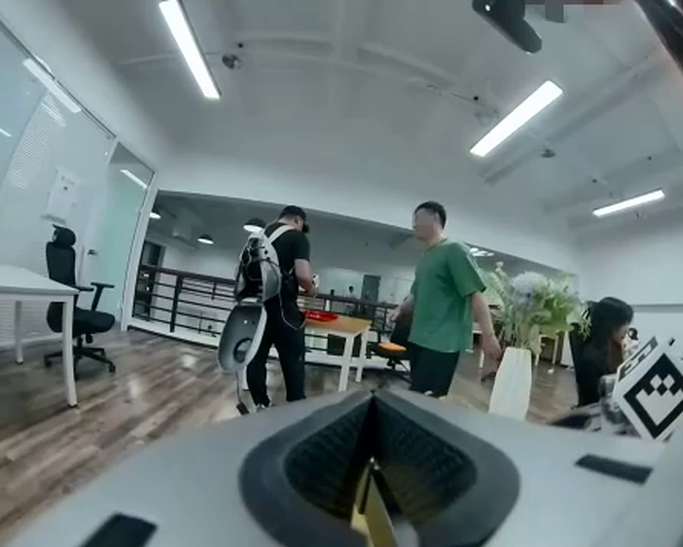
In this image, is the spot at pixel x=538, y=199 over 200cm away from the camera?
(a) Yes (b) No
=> a
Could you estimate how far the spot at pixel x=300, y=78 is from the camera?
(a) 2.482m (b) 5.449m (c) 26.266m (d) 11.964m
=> a
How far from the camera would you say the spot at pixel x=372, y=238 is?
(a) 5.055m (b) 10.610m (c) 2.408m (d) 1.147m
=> a
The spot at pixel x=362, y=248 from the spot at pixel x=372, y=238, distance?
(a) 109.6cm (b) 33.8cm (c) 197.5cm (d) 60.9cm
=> b
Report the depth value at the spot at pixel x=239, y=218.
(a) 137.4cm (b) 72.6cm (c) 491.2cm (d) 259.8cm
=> c
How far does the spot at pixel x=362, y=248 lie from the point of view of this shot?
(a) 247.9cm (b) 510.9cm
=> b
